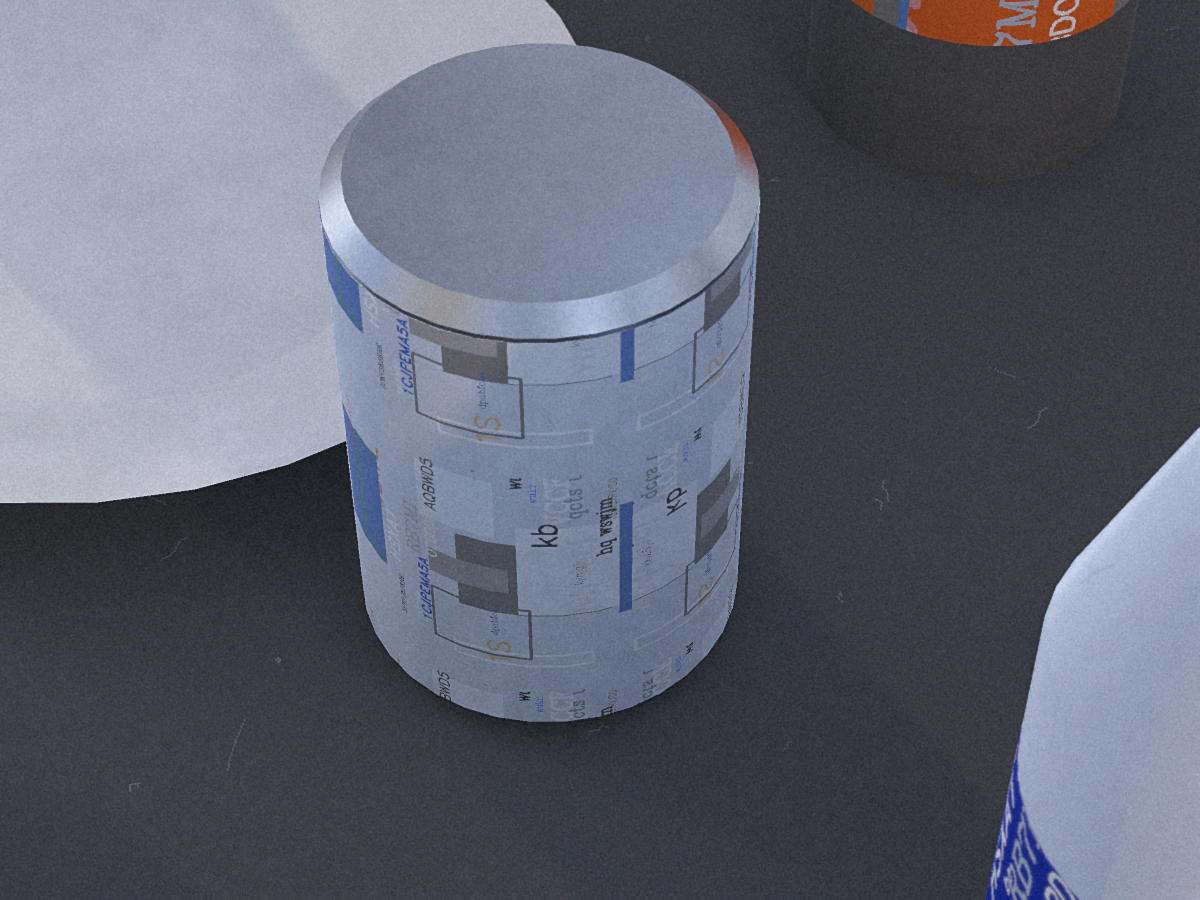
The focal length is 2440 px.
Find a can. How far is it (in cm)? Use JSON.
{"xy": [544, 374], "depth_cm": 39.1}
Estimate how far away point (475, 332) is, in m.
0.386
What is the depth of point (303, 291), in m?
0.541
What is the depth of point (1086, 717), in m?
0.289
